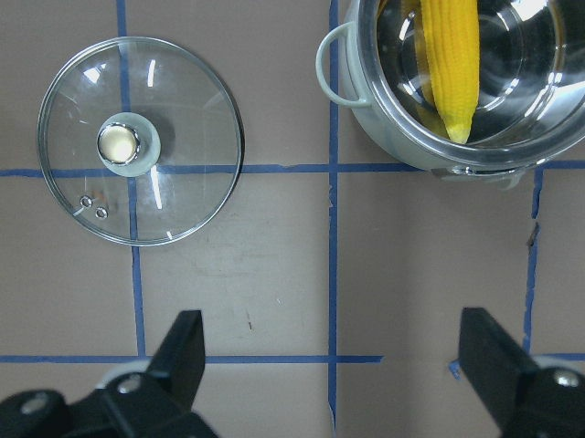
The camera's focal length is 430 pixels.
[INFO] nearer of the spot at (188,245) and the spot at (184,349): spot at (184,349)
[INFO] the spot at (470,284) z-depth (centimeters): 52
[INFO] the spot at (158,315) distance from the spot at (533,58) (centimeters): 51
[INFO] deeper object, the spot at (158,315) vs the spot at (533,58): spot at (158,315)
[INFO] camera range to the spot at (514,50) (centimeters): 44
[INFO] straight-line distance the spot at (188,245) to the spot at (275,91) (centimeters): 21
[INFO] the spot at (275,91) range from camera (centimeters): 49
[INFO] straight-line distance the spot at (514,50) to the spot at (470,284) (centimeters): 27
